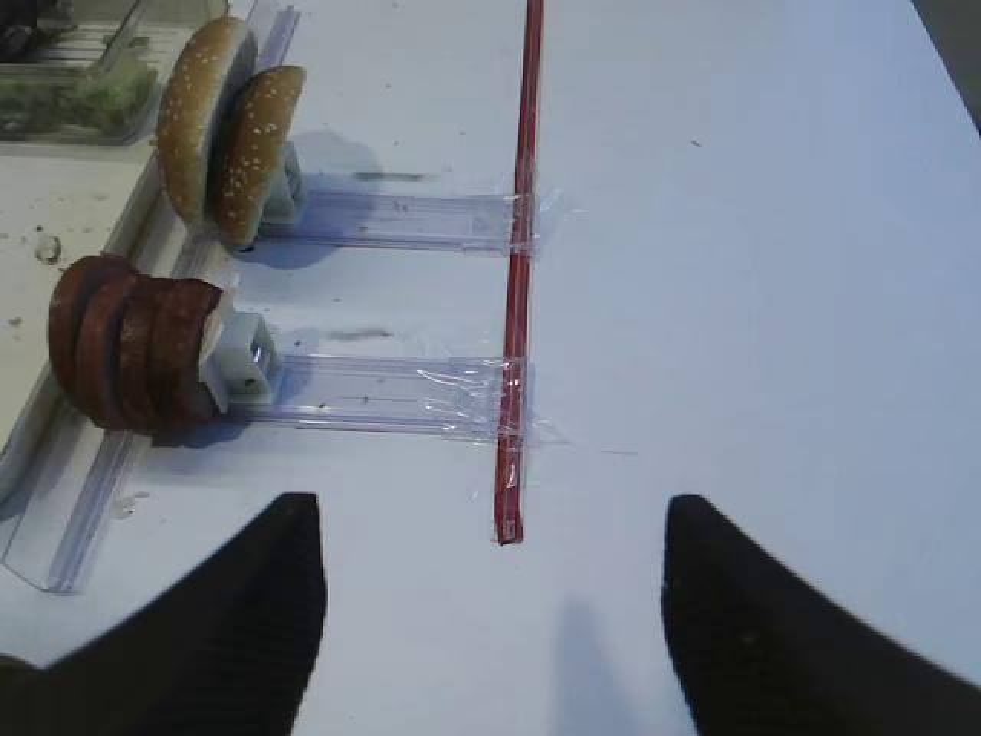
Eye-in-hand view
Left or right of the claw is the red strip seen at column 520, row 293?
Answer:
Right, that's it.
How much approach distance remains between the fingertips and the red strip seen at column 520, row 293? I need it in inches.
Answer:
About 10.1in along the axis.
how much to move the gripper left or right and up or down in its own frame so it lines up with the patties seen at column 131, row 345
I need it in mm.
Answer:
Move the gripper 134mm left and 29mm down.
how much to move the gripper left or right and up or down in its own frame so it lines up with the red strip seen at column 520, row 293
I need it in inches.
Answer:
It's 0.6in right and 1.5in down.
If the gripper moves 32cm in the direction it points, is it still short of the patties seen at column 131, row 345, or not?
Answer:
no
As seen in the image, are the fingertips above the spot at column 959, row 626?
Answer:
Yes.
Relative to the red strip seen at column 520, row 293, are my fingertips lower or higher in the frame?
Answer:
In the frame, the fingertips appear lower than the red strip seen at column 520, row 293.
